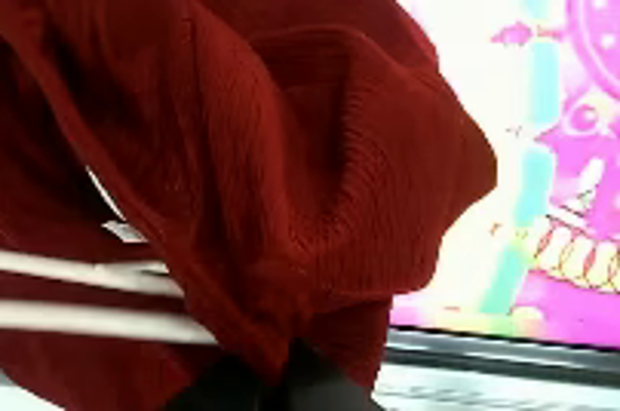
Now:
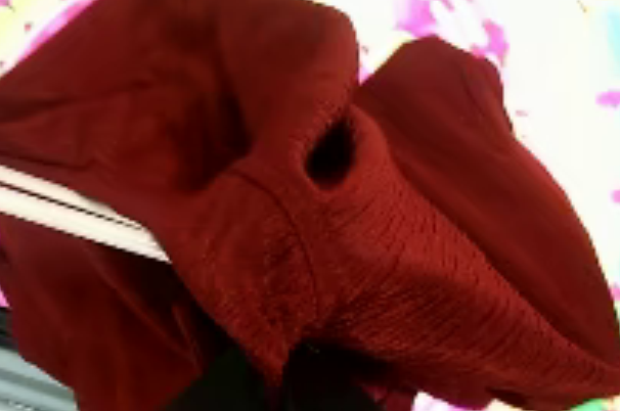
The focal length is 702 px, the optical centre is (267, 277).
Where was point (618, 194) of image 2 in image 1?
[502, 49]
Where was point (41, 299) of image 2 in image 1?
out of view
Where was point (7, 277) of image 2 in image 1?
out of view
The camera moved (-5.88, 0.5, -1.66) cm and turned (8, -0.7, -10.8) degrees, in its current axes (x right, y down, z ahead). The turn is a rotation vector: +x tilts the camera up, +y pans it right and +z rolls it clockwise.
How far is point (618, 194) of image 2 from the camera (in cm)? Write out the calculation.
In image 1: (502, 49)
Lens distortion: small
With the camera's turn undone = (502, 49) rotated by (-8, 0.7, 10.8) degrees = (533, 199)
Parallax in x = 533 - 618 = -85 px
Pixels from centre = 533 - 267 = 266 px
Depth = (focal length * move right - pixels from centre * move ahead) / parallax = (702 * (-5.88) - 266 * (-1.66)) / (-85) = (-4127.76 - (-441.56)) / (-85) = -3686.2 / (-85) = 43.4 cm
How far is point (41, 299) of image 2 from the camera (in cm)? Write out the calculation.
In image 1: out of view, so can't triangulate
Depth: about 50.2 cm
